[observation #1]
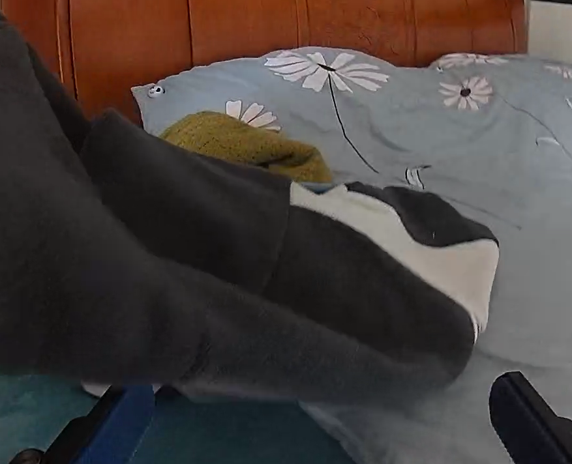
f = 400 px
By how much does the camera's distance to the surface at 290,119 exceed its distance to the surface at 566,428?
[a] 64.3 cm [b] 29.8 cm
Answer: a
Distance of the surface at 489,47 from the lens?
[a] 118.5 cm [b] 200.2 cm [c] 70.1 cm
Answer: a
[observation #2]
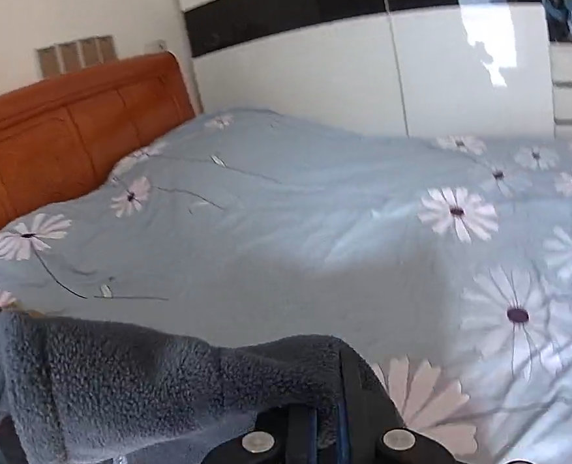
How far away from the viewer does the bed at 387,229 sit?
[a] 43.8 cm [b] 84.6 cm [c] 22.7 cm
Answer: b
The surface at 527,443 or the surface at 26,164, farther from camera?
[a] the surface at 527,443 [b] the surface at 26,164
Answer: b
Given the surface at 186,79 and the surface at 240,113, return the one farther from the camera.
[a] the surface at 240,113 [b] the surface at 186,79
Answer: b
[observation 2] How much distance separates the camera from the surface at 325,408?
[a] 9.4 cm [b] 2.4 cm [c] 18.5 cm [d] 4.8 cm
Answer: a
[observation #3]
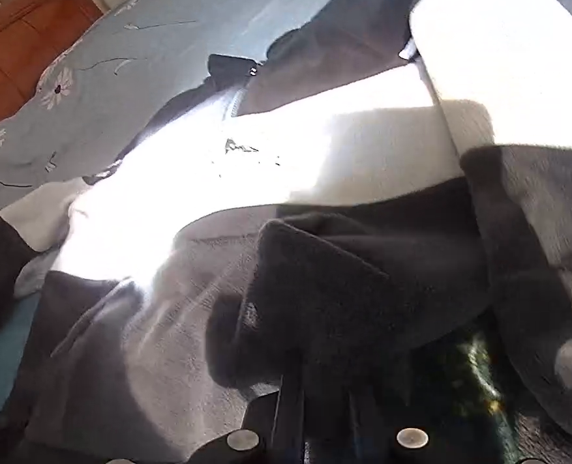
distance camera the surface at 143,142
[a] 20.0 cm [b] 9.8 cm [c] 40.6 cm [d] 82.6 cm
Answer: c
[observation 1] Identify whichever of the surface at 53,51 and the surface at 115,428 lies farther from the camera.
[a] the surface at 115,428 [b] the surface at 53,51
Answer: b
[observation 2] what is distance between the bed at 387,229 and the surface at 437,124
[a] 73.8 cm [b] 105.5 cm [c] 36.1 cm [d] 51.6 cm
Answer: b
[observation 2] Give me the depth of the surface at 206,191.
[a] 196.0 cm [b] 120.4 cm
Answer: b
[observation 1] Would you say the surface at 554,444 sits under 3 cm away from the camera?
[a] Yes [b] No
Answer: b
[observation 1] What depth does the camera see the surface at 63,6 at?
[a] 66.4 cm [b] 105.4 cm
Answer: a
